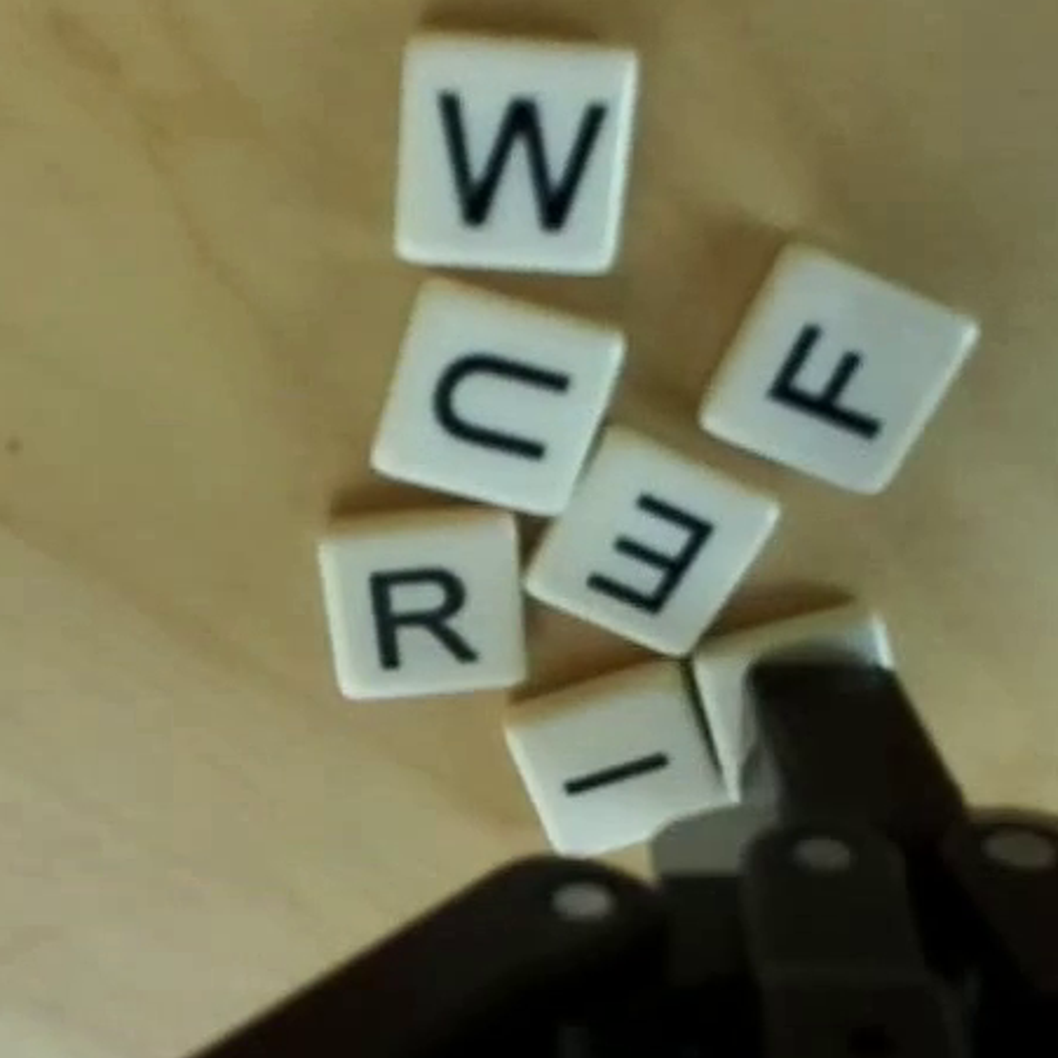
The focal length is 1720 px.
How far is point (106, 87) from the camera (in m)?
0.14
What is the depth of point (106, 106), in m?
0.14
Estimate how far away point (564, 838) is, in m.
0.18
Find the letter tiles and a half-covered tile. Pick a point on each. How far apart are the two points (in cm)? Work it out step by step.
Letter tiles: pixel (496, 392), depth: about 15.1 cm
Half-covered tile: pixel (758, 650), depth: about 16.9 cm
Gap across the image: about 3.5 cm
Depth gap = 16.9 - 15.1 = 1.8 cm
Total distance = sqrt(gap across the image^2 + depth gap^2) = sqrt(3.5^2 + 1.8^2) = 3.9 cm
